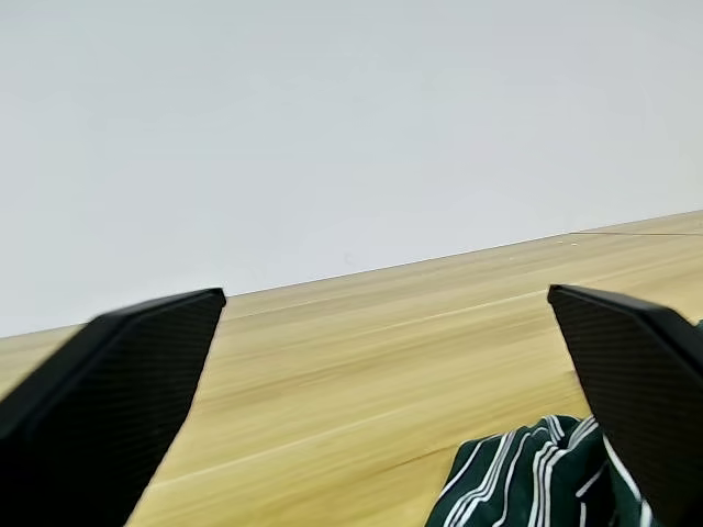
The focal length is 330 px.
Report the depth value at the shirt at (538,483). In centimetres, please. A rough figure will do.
The camera is 18 cm from the shirt at (538,483).
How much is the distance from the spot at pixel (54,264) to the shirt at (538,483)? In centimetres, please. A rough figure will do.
Best guess: 76 cm.
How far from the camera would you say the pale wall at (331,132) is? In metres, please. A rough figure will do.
The pale wall at (331,132) sits about 0.64 m away.
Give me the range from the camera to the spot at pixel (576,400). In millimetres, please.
It's about 266 mm away.
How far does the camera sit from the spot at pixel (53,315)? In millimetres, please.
597 mm or so.
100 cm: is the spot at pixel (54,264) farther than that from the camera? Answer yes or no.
no
